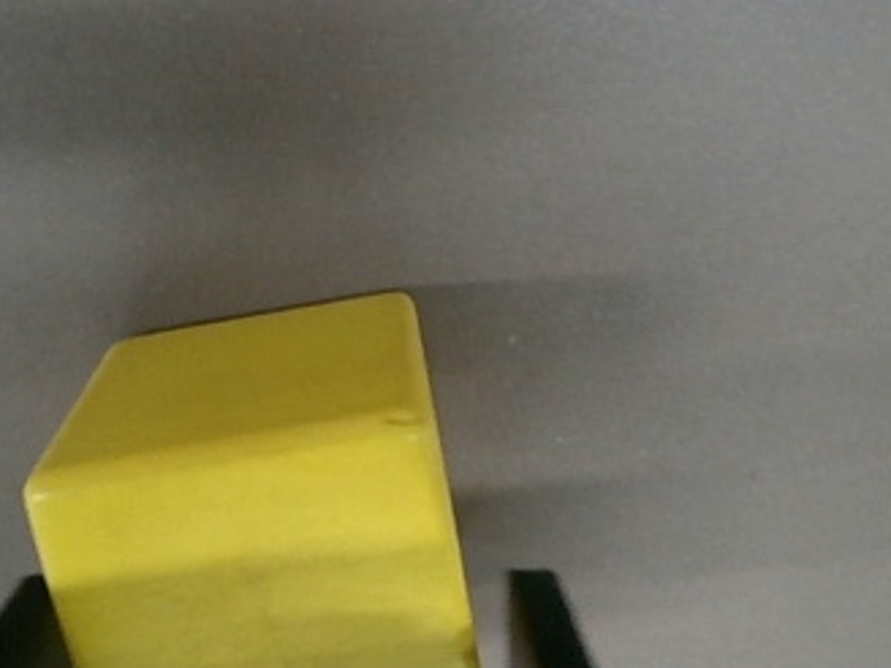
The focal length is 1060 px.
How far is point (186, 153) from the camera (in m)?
0.158
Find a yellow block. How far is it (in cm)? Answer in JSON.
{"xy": [240, 514], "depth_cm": 12.1}
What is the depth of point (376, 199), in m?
0.160
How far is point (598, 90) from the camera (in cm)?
15.5
